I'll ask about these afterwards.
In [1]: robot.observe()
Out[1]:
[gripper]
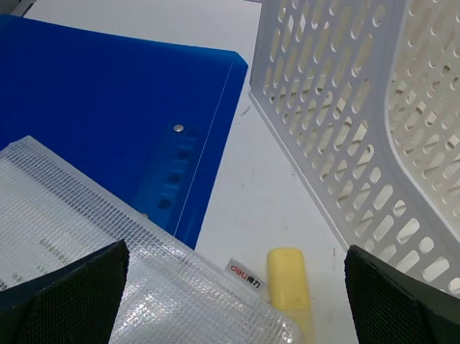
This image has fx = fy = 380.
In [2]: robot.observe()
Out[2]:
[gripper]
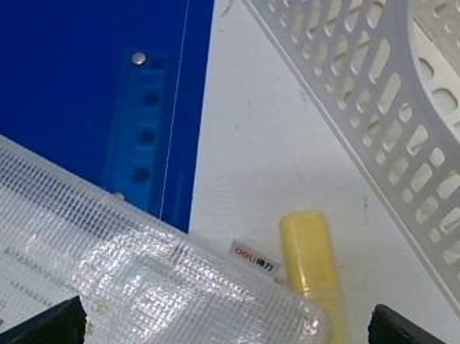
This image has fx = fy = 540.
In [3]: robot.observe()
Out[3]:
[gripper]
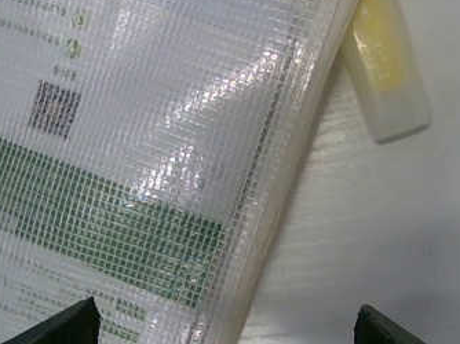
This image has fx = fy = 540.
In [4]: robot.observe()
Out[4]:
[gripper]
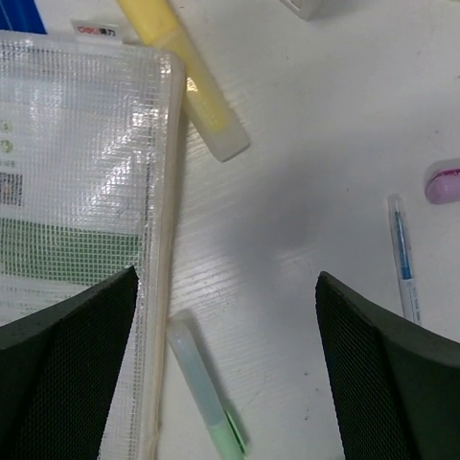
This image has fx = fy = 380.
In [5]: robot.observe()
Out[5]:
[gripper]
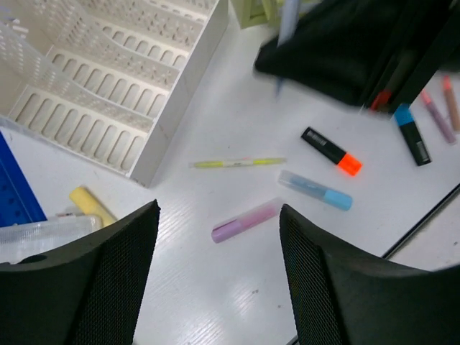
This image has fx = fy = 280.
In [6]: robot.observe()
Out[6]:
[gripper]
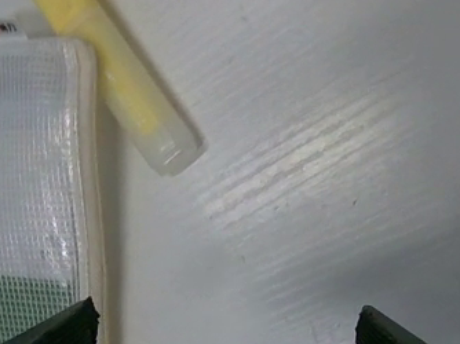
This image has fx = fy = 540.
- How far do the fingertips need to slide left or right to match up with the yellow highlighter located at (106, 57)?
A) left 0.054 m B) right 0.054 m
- A
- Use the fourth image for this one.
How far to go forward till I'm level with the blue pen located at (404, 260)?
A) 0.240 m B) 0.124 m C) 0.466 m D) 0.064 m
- D
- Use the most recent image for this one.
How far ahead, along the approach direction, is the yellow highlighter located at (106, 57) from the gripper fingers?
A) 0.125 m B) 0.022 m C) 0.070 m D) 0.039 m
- A
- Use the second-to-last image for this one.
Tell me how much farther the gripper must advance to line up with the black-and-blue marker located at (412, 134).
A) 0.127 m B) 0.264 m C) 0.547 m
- B
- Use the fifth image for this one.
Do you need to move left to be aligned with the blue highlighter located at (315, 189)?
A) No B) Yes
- A
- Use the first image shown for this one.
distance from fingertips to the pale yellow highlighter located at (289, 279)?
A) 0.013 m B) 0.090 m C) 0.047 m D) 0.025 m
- B
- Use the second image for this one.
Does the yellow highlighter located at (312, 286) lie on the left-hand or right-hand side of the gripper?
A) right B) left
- A
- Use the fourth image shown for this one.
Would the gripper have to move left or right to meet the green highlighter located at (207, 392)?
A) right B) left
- B
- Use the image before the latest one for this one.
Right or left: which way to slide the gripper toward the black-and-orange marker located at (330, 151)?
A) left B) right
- B
